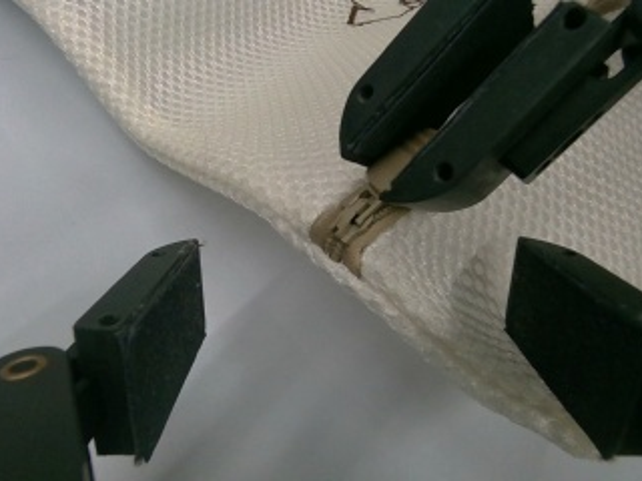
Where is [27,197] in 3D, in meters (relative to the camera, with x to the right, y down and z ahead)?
(-0.095, -0.014, 0.137)

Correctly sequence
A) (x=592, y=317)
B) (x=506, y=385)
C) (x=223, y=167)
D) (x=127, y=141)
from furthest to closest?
1. (x=127, y=141)
2. (x=223, y=167)
3. (x=506, y=385)
4. (x=592, y=317)

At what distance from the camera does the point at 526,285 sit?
0.086 meters

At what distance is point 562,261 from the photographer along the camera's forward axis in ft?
0.259

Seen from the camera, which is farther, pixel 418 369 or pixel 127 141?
pixel 127 141

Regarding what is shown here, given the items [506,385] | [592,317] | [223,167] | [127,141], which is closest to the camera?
[592,317]

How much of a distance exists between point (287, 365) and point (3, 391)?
0.263 ft

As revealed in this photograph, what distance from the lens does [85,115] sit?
0.515ft

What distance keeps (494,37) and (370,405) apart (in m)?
0.095

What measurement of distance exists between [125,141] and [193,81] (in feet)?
0.109

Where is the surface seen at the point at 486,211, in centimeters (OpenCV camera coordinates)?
(4.7, -0.8, 12.5)

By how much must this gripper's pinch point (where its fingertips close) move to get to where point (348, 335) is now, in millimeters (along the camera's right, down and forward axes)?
(2, 21, 17)

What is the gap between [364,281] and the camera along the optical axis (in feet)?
0.305

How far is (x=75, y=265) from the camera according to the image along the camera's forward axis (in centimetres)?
12.8

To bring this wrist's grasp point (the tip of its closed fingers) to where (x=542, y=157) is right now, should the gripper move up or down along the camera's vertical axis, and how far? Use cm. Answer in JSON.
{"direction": "up", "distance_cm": 2.1}

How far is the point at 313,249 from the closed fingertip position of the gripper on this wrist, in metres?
0.018

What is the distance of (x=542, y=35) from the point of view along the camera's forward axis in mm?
64

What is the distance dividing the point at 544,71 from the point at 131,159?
0.432 ft

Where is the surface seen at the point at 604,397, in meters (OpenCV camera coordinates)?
(0.042, 0.023, 0.065)

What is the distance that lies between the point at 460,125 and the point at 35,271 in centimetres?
12.4

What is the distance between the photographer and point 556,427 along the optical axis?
81mm

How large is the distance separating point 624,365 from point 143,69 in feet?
0.518

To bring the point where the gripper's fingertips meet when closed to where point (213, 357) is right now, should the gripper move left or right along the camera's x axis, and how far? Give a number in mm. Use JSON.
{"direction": "left", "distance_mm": 37}

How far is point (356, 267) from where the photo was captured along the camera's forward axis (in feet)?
0.302

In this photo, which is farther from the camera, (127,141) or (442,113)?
(127,141)

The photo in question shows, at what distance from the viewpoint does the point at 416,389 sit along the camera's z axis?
127 mm

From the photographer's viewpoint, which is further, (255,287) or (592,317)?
(255,287)
